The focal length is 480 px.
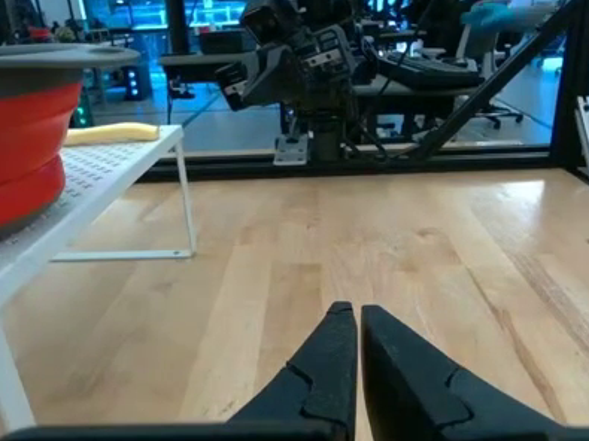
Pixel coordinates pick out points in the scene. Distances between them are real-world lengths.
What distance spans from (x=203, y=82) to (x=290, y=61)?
72.1 cm

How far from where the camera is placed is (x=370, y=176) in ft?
2.371

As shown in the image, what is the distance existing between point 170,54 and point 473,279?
1.072m

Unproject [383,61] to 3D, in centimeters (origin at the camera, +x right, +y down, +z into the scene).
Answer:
(23.5, -41.5, 126.9)

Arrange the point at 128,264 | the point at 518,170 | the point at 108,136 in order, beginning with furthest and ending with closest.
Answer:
1. the point at 518,170
2. the point at 128,264
3. the point at 108,136

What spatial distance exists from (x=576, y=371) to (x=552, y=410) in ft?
0.149

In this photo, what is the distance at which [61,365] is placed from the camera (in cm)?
35.8

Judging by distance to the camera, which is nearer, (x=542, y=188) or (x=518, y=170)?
(x=542, y=188)

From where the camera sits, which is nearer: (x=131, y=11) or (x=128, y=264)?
(x=128, y=264)

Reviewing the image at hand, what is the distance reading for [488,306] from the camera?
1.298ft

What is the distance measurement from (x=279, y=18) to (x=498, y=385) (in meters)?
0.463

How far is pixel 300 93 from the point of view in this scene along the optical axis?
58.8cm

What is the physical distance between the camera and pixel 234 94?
62.5cm

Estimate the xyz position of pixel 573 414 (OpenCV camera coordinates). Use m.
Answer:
(0.169, 0.118, 0.282)

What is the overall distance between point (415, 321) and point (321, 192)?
0.319 meters

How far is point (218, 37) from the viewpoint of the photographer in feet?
3.942

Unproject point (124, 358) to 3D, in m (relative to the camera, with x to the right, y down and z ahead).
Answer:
(-0.127, 0.103, 0.361)

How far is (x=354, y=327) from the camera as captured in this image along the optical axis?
0.092m

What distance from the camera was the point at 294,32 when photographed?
584mm

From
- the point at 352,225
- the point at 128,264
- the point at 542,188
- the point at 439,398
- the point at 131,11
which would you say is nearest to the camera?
the point at 439,398

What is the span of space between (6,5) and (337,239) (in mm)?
5281

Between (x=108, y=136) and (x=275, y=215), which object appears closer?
(x=108, y=136)

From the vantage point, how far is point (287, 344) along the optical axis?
364 mm
